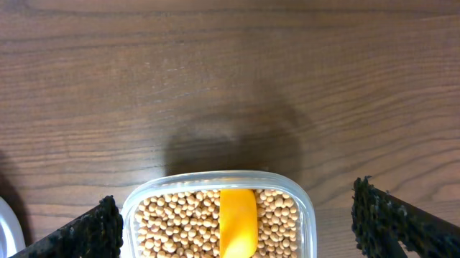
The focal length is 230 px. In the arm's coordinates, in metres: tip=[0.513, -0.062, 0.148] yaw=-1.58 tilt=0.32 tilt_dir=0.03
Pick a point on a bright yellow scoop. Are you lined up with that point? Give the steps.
Bright yellow scoop: pixel (238, 208)
Spot straight below the gripper: (230, 143)
Gap right in the image: about 0.008 m
Gap up in the image: about -0.041 m
Image right, in the arm's axes = (cos(yaw), sin(yaw)) = (cos(-1.58), sin(-1.58)) = (-0.009, -1.000)
Image up, in the arm's axes = (-sin(yaw), cos(yaw)) = (1.000, -0.009)
Move = gap right * image right + gap up * image up = 0.008 * (-0.009, -1.000) + (-0.041) * (1.000, -0.009) = (-0.041, -0.008) m
Target = tip + move = (0.513, -0.062) + (-0.041, -0.008) = (0.472, -0.070) m
Distance to move = sqrt((-0.041)^2 + (-0.008)^2) = 0.042 m
Lined up (within 0.02 m)? 0.042 >= 0.02, so no
